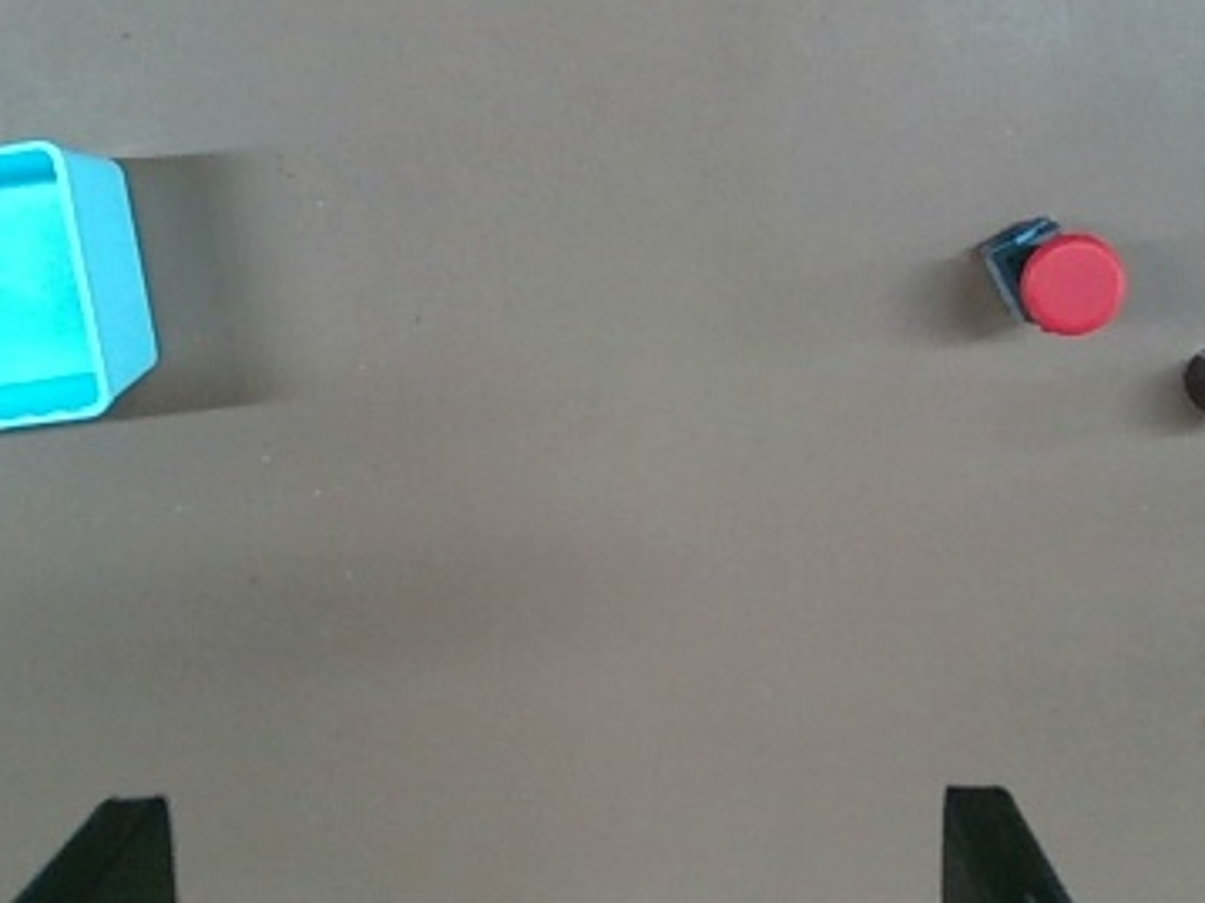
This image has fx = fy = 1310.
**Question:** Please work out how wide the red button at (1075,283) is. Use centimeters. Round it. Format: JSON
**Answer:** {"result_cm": 4}

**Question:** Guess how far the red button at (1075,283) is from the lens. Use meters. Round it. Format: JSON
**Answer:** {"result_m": 0.49}

